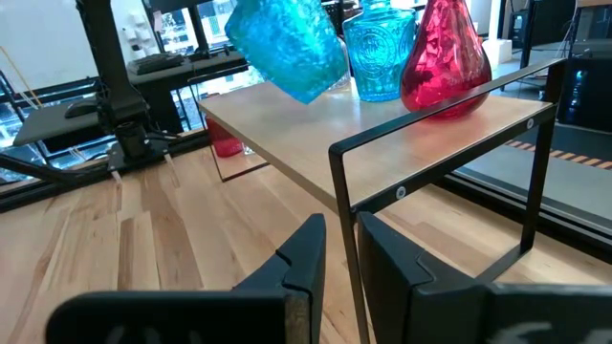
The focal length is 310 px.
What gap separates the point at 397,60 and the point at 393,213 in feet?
0.61

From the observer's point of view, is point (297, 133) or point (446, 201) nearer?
point (297, 133)

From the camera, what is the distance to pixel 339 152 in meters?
0.15

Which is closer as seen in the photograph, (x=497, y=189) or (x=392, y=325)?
(x=392, y=325)

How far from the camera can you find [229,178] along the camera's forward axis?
56.0 centimetres

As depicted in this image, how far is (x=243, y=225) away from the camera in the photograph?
0.42m

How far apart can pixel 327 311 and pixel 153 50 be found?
317.6 cm

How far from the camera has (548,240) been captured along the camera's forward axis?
30.8 centimetres

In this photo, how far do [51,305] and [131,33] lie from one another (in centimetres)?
298.6

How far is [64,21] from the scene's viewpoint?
8.340 feet

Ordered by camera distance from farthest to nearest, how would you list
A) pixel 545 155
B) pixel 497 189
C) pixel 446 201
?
pixel 446 201
pixel 497 189
pixel 545 155

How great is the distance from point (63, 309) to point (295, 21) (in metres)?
0.25

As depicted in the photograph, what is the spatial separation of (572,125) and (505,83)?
8.998 ft

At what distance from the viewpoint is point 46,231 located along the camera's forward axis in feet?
1.63

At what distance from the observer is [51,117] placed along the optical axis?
1042mm

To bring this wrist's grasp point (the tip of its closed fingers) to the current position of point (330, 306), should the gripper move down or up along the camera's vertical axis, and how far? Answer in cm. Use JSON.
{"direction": "down", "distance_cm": 10.5}

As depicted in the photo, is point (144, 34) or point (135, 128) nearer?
point (135, 128)

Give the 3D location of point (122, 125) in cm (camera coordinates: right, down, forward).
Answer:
(-39.5, -9.7, 64.2)

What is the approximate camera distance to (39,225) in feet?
1.70

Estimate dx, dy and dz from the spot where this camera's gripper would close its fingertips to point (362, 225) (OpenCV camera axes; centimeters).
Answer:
(0.5, -0.2, -1.6)

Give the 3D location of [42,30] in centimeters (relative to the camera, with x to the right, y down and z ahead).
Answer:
(-218.3, -114.9, 248.5)

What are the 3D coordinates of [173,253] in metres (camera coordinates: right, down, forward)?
(-0.176, 0.103, 0.392)

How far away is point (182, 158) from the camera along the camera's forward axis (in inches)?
27.20

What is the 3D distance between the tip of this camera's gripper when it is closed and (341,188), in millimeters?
50

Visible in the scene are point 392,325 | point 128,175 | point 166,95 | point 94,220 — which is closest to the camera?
point 392,325

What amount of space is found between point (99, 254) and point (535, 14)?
398.3 centimetres

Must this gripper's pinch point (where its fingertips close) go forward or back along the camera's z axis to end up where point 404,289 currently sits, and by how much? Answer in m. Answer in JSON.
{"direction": "back", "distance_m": 0.046}
